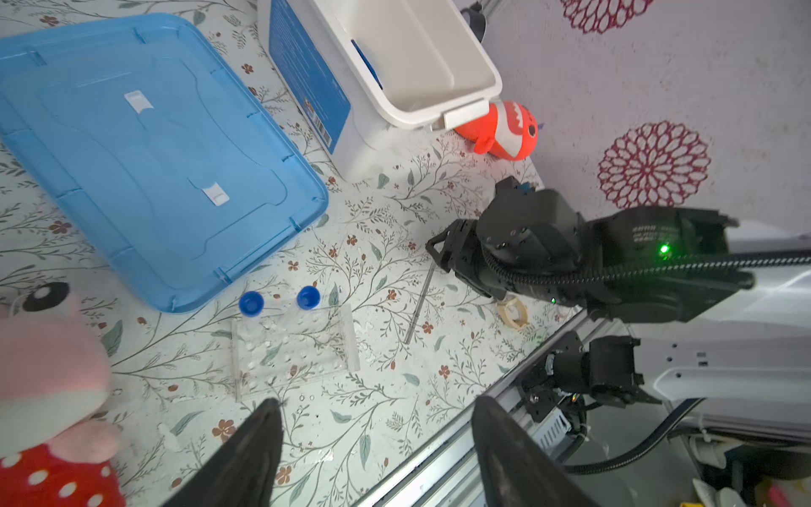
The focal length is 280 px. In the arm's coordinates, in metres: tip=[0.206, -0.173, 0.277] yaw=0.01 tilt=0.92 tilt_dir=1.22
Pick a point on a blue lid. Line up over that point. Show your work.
Blue lid: at (145, 145)
Where the gripper would land: (277, 384)
Gap right in the image ≈ -0.180 m
Gap up in the image ≈ 0.246 m
Image right, in the arm's axes = (cos(yaw), sin(yaw)) = (cos(0.01), sin(0.01)) = (1.000, 0.010)
Image up, in the arm's axes = (-sin(yaw), cos(yaw)) = (-0.010, 1.000)
Move = gap right * image right + gap up * image up = -0.180 * (1.000, 0.010) + 0.246 * (-0.010, 1.000) = (-0.182, 0.244) m
Goal = tip + move = (0.206, -0.173) + (-0.182, 0.244) = (0.024, 0.071) m
Distance to move = sqrt((-0.182)^2 + 0.244^2) = 0.304 m
Already lined up (within 0.02 m)? 0.304 >= 0.02, so no
